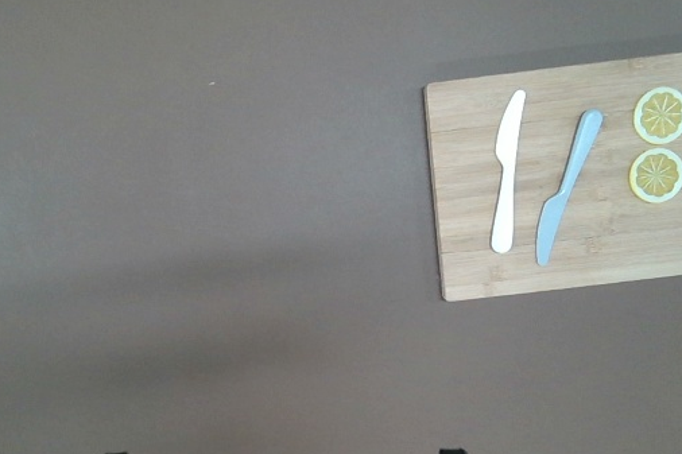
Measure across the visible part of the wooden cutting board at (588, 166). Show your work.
Real span ≈ 23.7 cm
Edge pixels: (577, 66), (602, 283)
Span in the image = √((602 − 577)² + (283 − 66)²) = 218 px
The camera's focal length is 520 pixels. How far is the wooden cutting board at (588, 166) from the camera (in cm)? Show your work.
Distance from the camera = focal length × real span ÷ span in the image = 520 × 23.7 ÷ 218 = 56.5 cm
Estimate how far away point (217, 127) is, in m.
0.57
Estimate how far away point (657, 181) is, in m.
0.56
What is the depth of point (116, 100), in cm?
57.0
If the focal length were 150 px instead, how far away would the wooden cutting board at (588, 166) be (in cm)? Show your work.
Distance from the camera = focal length × real span ÷ span in the image = 150 × 23.7 ÷ 218 = 16.3 cm
